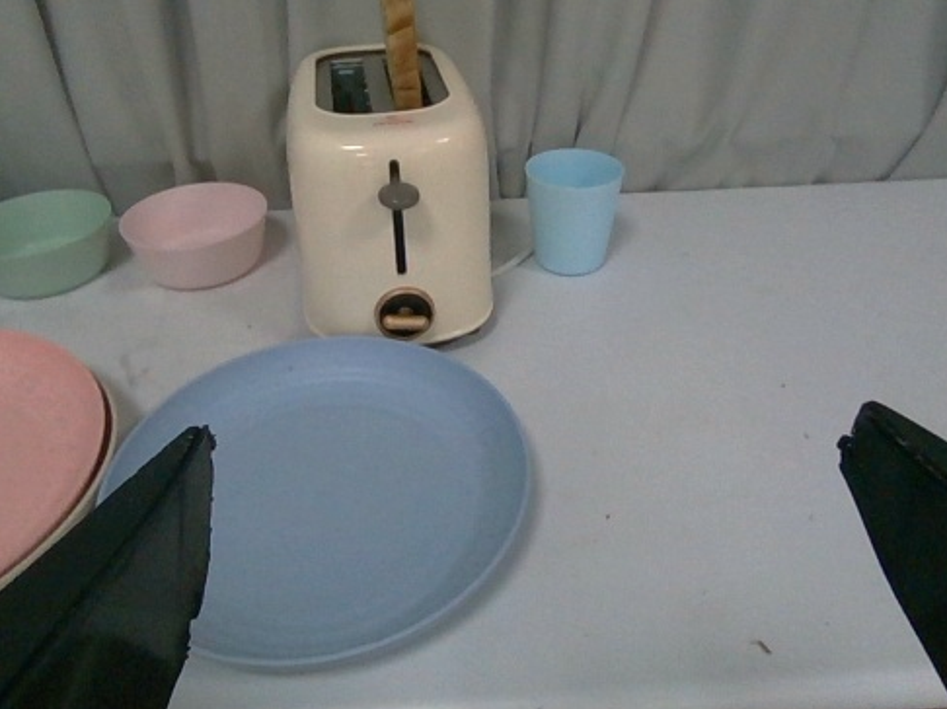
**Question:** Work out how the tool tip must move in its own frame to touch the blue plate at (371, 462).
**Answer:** 1.8 inches to the left, then 10.2 inches down, then 10.0 inches forward

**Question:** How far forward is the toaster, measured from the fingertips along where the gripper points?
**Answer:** 14.1 inches

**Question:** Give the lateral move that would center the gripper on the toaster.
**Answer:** 1.5 inches to the left

